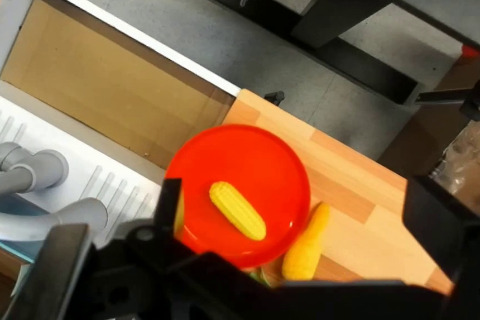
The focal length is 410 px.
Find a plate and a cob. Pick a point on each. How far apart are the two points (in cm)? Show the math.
Plate: pixel (226, 151), depth: about 52.2 cm
Cob: pixel (238, 211), depth: about 51.4 cm
Difference across the image: about 7.8 cm
Depth difference = 52.2 - 51.4 = 0.8 cm
Total distance = sqrt(difference across the image^2 + depth difference^2) = sqrt(7.8^2 + 0.8^2) = 7.8 cm
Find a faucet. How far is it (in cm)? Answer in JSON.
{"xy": [4, 227], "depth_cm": 36.3}
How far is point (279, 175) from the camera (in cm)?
52.3
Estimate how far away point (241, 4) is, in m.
1.08
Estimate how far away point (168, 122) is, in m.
0.64
